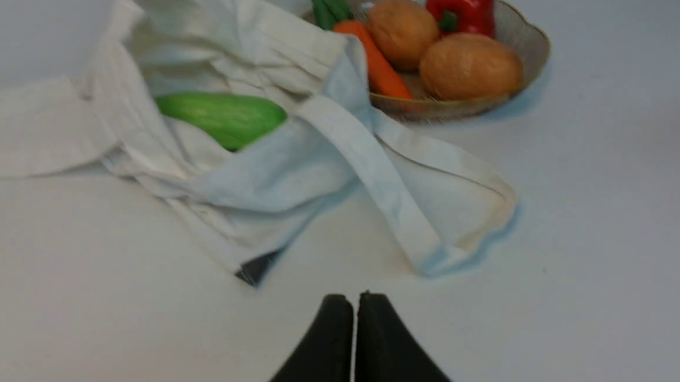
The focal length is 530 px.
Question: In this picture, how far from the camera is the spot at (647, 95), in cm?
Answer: 58.5 centimetres.

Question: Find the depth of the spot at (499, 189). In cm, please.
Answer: 42.0 centimetres.

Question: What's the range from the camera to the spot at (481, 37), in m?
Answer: 0.483 metres.

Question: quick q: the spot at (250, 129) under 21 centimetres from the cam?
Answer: No.

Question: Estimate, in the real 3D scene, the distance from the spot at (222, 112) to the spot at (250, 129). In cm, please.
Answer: 2.4 centimetres.

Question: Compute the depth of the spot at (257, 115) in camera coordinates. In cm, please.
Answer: 40.5 centimetres.

